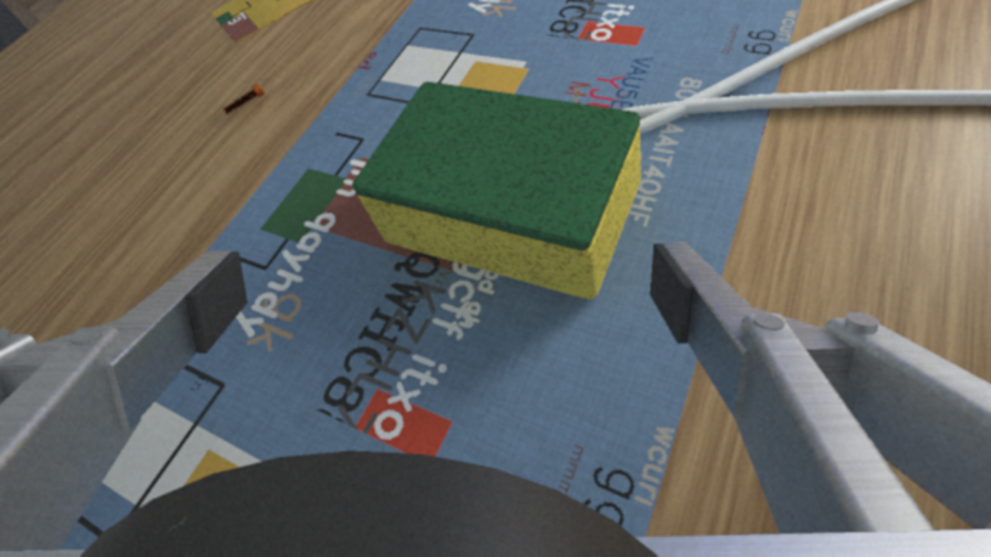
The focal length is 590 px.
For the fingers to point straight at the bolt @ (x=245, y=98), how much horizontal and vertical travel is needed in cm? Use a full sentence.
To point right at the bolt @ (x=245, y=98), I need to shift 13.0 cm left and 0.9 cm up.
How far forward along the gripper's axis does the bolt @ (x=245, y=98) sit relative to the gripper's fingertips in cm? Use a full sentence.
Along the tool axis, the bolt @ (x=245, y=98) sits beyond the tool tip by 22.2 cm.
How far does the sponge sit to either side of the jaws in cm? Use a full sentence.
Laterally, the sponge lies away from the gripper tips by 1.6 cm right.
